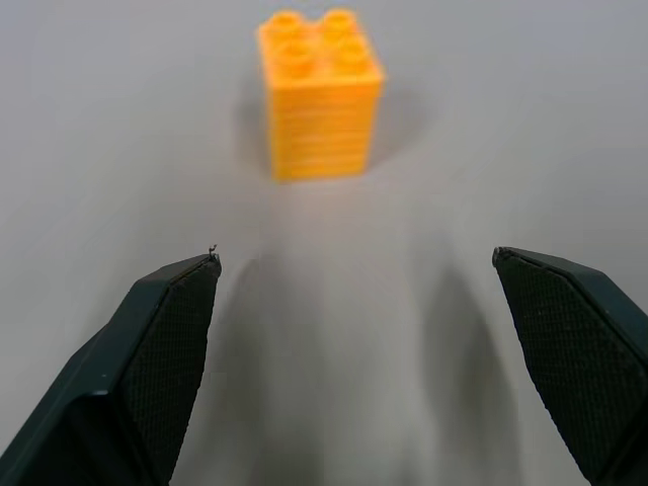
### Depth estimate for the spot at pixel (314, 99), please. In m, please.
0.117 m.

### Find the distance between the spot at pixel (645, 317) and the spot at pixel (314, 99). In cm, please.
9.4 cm.

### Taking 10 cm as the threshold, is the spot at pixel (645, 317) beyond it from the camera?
Nope.

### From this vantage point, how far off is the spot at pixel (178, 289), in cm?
7.3 cm.

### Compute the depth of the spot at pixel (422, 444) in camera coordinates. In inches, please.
3.8 in.

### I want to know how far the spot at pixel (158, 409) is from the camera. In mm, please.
64 mm.

